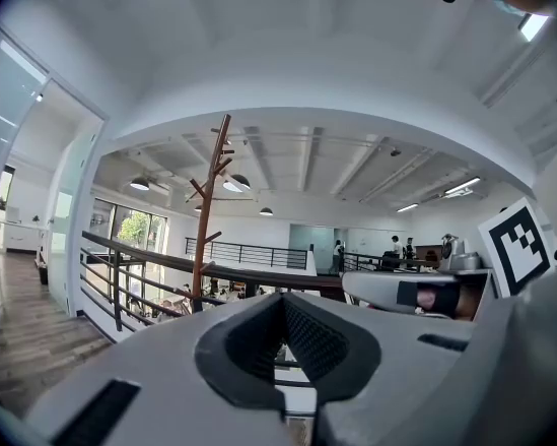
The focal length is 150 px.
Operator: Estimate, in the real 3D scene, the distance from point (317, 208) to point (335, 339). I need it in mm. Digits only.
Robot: 6309
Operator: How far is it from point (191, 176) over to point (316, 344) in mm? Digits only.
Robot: 6227
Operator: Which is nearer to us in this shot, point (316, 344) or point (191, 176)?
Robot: point (316, 344)
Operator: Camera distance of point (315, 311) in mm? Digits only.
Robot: 80
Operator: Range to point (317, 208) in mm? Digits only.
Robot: 6141
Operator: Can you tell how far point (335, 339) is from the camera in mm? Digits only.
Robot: 59
